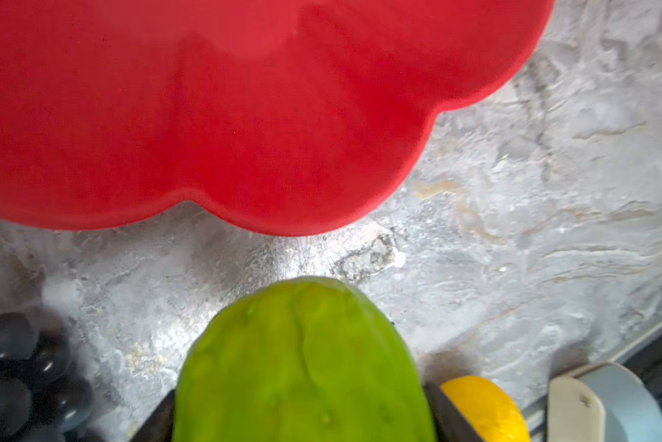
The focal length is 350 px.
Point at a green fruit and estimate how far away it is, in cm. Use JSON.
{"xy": [302, 427], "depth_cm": 6.2}
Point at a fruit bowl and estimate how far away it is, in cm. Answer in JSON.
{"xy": [97, 53], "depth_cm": 12.2}
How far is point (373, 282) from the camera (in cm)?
18.8
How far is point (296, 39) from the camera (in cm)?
14.9
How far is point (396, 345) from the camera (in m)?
0.081
